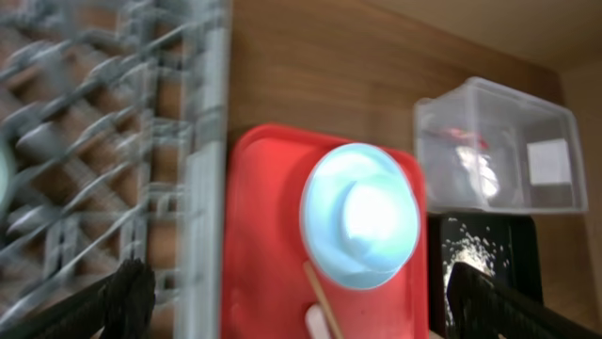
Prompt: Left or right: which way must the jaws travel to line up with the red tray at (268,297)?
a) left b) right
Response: a

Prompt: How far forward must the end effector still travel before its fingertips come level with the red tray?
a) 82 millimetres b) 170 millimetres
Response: b

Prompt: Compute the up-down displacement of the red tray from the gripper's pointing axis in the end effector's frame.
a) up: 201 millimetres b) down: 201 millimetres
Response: b

